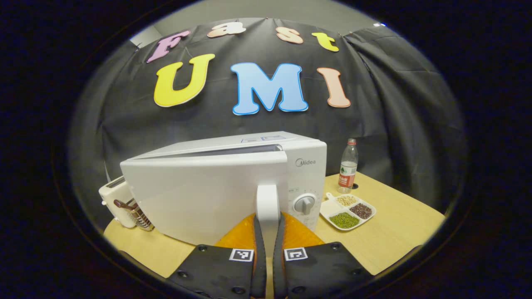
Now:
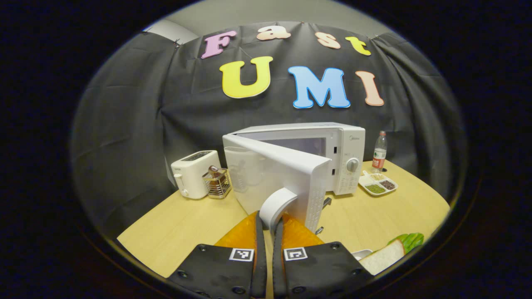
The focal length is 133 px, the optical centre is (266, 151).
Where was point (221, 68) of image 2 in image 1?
[158, 71]
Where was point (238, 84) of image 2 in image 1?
[170, 89]
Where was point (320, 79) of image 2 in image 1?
[270, 78]
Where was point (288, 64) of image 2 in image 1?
[233, 61]
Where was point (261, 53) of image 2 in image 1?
[204, 51]
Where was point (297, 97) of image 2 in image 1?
[238, 101]
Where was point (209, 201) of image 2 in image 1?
[139, 232]
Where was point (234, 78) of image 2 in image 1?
[168, 82]
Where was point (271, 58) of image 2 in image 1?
[213, 55]
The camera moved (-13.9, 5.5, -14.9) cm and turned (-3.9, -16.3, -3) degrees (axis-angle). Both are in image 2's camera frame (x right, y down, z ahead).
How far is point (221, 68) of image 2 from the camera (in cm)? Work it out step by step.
In image 1: (158, 71)
Lens distortion: too large to triangulate
Depth ≈ 67.3 cm
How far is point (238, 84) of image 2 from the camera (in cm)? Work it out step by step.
In image 1: (170, 89)
Lens distortion: too large to triangulate
Depth ≈ 69.2 cm
